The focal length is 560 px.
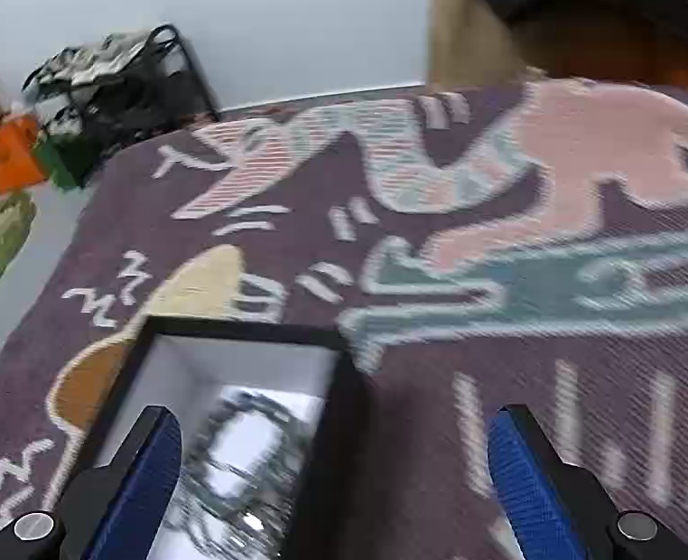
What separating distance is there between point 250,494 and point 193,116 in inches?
69.89

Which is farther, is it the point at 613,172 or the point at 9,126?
the point at 9,126

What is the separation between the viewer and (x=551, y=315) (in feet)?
0.875

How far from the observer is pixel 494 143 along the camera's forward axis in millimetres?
356

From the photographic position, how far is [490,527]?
0.207 metres

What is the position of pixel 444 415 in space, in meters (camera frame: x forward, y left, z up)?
(0.247, -0.046, -0.062)

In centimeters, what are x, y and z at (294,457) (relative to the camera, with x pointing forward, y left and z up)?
(24.7, 2.2, -8.2)

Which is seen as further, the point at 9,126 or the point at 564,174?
the point at 9,126

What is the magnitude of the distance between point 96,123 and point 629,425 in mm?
1938

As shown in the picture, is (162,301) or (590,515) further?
(162,301)

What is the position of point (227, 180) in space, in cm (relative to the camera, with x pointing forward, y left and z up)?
(41.9, 8.9, 7.7)

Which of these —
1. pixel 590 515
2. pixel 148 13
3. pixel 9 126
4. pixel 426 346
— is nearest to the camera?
pixel 590 515

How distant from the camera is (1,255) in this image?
1.920m

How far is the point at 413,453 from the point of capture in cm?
23.8

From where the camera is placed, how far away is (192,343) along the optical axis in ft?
0.849

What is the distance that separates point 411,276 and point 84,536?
0.253 metres

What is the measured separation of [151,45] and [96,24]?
0.347 m

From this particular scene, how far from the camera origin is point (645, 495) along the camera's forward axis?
19.4cm

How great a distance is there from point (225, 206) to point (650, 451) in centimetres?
32.0

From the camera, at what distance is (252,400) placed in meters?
0.274

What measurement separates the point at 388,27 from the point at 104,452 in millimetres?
1615

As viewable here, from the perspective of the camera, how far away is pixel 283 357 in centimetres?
24.3

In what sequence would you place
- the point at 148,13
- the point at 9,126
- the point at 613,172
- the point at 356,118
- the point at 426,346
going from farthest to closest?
the point at 9,126 > the point at 148,13 > the point at 356,118 > the point at 613,172 > the point at 426,346
